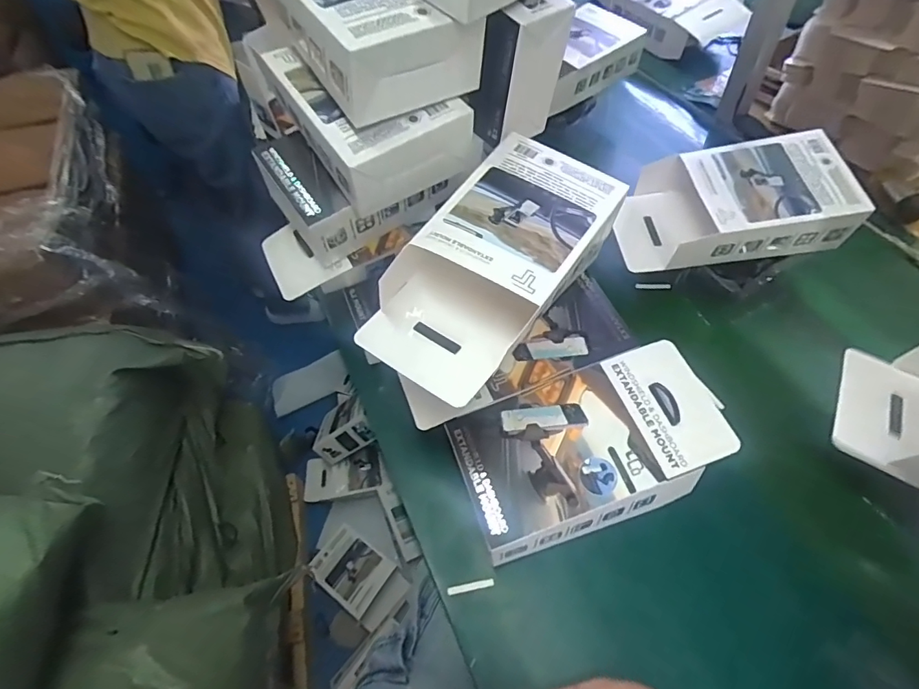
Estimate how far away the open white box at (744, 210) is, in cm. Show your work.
Edge pixels: (613, 230), (861, 185)
Physical span ≈ 31.4 cm
Span in pixels = √((861 - 613)² + (230 - 185)²) = 252 px
Focal length ≈ 480 px
Distance from the camera = focal length · physical span / span in pixels = 480 · 31.4 / 252 = 59.8 cm
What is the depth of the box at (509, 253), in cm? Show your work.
Edge pixels: (580, 161), (396, 370)
Physical span ≈ 25.9 cm
Span in pixels = √((580 - 396)² + (370 - 161)²) = 278 px
Distance from the camera = focal length · physical span / span in pixels = 480 · 25.9 / 278 = 44.7 cm
